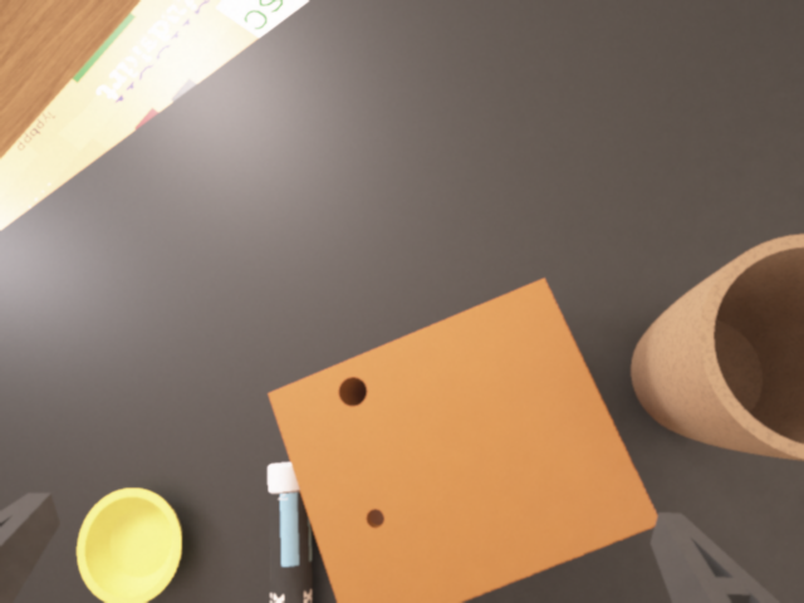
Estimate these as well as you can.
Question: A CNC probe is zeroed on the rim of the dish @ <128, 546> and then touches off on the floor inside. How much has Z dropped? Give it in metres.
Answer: 0.010

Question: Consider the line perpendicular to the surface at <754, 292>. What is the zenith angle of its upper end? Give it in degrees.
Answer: 88

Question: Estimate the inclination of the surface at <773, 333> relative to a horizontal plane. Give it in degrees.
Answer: 86

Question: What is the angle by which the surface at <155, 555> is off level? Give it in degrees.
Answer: 0

